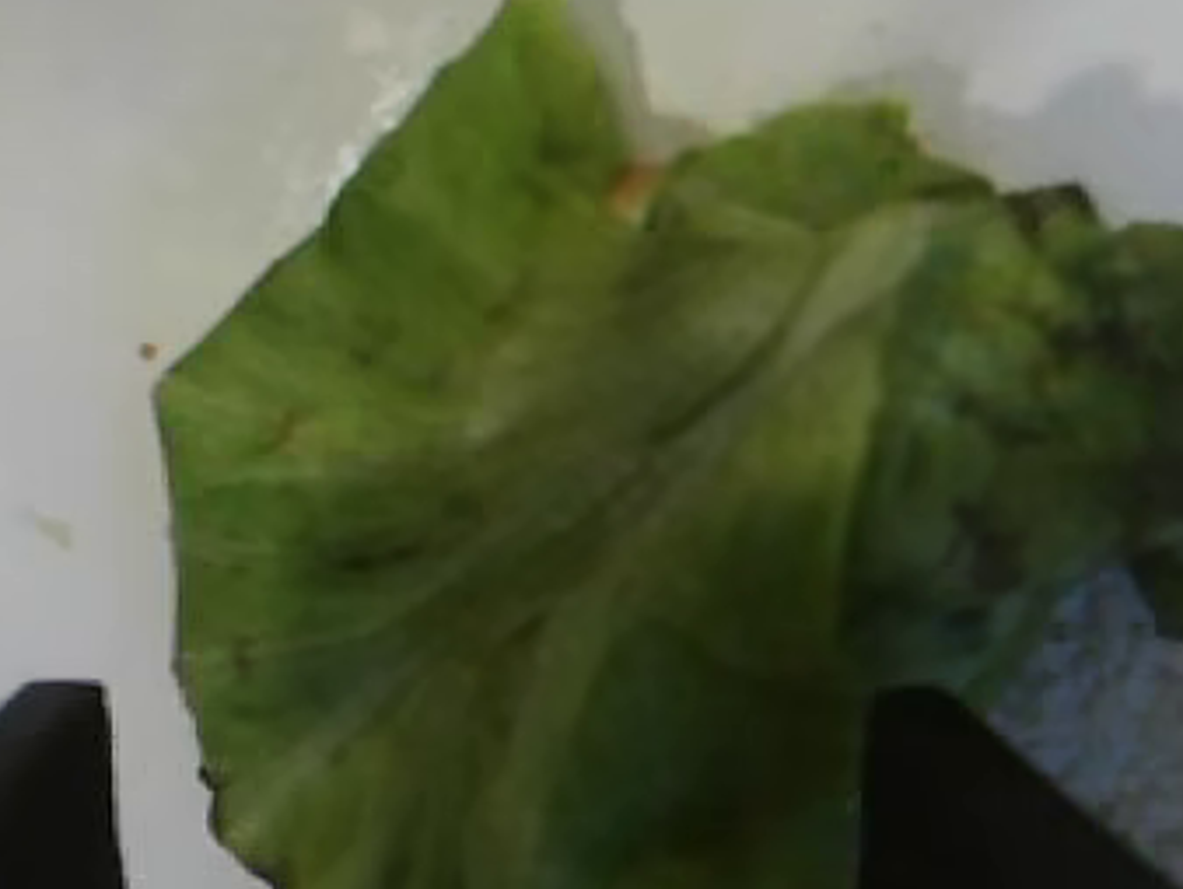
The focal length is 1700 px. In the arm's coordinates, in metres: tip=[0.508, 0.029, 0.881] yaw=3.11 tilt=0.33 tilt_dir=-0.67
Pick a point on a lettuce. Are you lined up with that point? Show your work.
Lettuce: pixel (579, 495)
Spot straight below the gripper: (514, 778)
Error right in the picture: about 0.001 m
Error up in the picture: about 0.018 m
Picture right, in the arm's axes = (cos(yaw), sin(yaw)) = (cos(3.11), sin(3.11)) = (-1.000, 0.032)
Picture up, in the arm's axes = (-sin(yaw), cos(yaw)) = (-0.032, -1.000)
Move = error right * picture right + error up * picture up = 0.001 * (-1.000, 0.032) + 0.018 * (-0.032, -1.000) = (-0.002, -0.018) m
Goal = tip + move = (0.508, 0.029) + (-0.002, -0.018) = (0.506, 0.011) m
Length of the move = sqrt((-0.002)^2 + (-0.018)^2) = 0.018 m
Lined up (within 0.02 m)? 0.018 < 0.02, so yes
